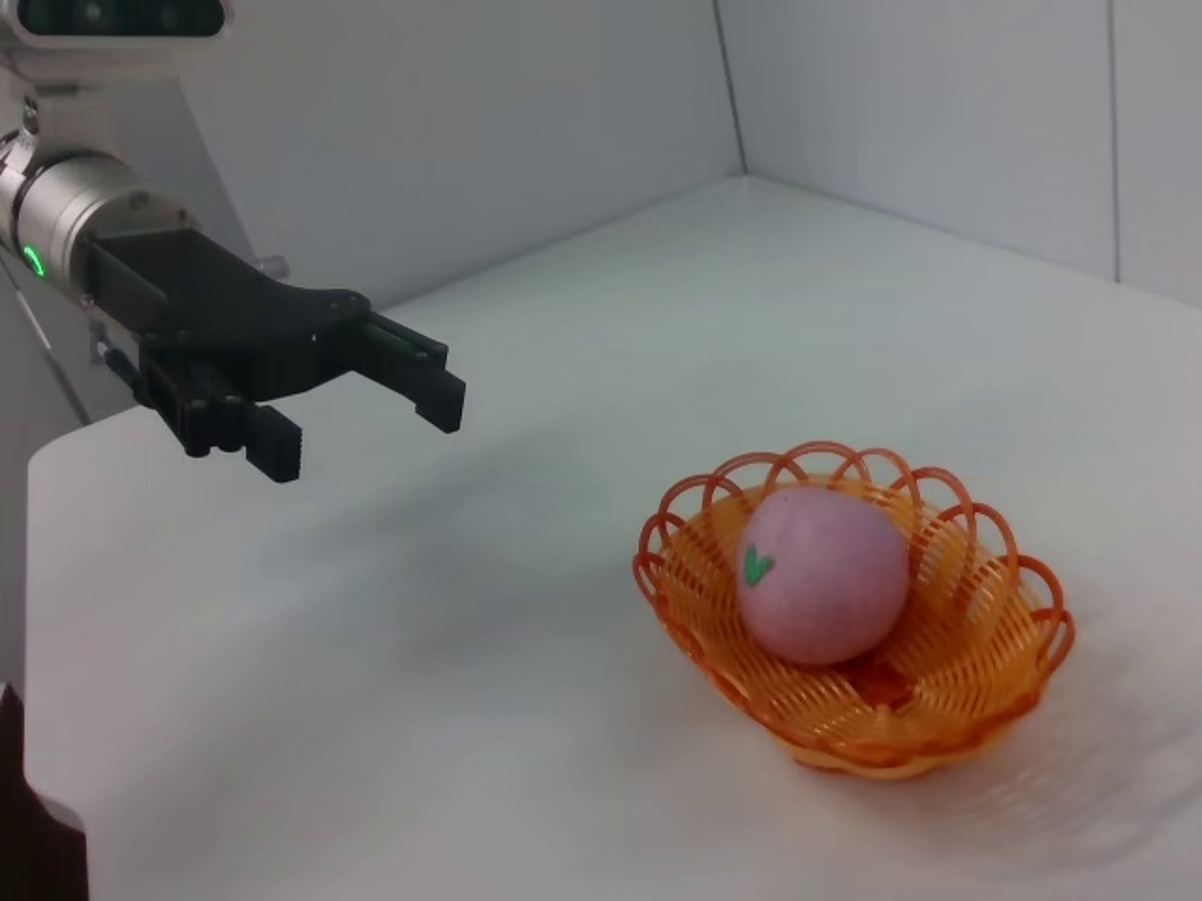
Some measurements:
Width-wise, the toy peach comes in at 6.0cm.
